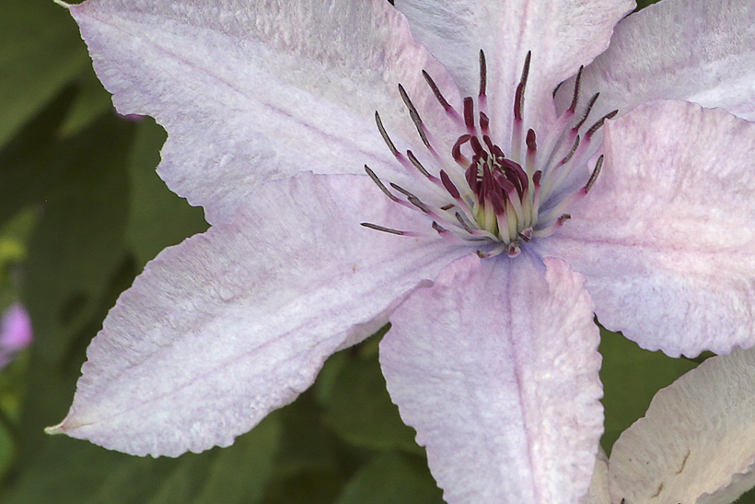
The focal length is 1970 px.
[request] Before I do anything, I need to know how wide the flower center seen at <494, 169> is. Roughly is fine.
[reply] about 36mm
